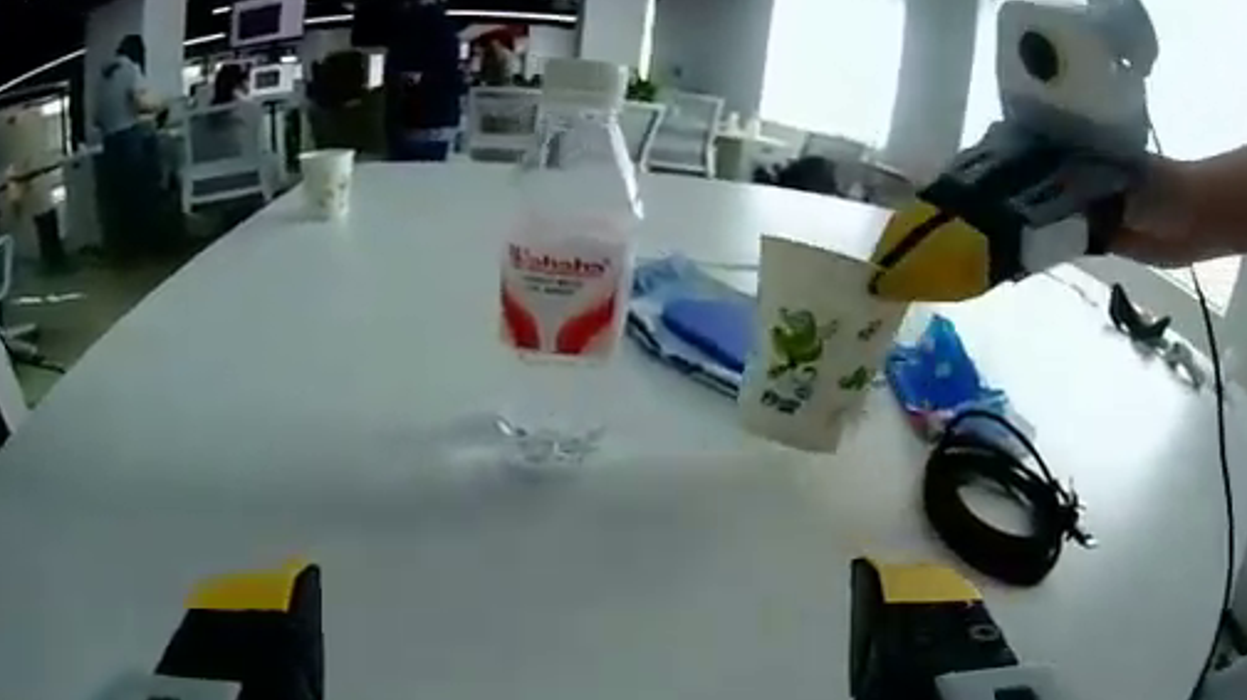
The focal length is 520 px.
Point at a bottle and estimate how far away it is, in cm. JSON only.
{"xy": [565, 268], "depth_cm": 19.1}
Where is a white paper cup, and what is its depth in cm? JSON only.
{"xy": [325, 169], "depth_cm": 56.1}
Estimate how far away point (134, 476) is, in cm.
19.2
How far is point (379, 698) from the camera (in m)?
0.132
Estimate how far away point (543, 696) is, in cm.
14.2
